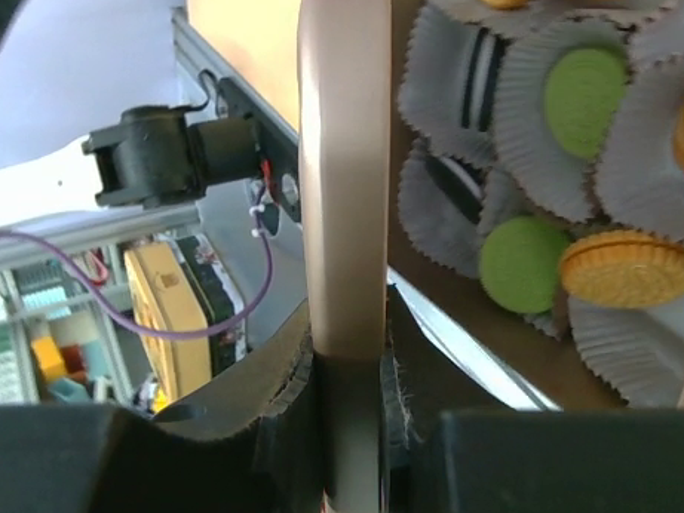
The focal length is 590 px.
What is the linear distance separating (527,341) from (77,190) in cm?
41.8

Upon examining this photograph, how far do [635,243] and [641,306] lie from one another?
34 mm

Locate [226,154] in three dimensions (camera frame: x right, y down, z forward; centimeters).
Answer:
(-10.7, -9.5, 55.0)

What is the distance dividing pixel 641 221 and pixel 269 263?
1.628ft

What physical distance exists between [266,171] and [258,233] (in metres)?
0.104

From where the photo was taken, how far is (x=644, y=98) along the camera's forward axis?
0.189 m

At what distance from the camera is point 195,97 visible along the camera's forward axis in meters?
0.760

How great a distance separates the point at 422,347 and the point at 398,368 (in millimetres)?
10

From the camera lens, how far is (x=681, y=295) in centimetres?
21.0

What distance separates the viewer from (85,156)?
51.0cm

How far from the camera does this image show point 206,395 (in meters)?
0.083

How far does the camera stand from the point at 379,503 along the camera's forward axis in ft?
0.356

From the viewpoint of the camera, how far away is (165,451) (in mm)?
43

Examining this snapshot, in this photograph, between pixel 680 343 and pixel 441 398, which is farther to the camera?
pixel 680 343

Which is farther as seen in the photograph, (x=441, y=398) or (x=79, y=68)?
(x=79, y=68)

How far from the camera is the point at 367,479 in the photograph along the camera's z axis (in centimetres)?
10.6

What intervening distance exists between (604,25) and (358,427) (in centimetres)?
16.8

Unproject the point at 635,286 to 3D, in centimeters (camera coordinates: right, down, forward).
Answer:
(10.7, 1.1, 20.8)

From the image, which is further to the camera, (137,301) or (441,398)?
(137,301)

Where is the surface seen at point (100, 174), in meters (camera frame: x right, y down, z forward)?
(-0.207, -0.071, 0.510)

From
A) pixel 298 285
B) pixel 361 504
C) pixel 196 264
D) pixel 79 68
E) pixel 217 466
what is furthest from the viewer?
pixel 196 264

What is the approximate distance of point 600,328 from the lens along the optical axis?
236 millimetres

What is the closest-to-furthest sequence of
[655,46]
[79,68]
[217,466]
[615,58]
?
[217,466], [655,46], [615,58], [79,68]
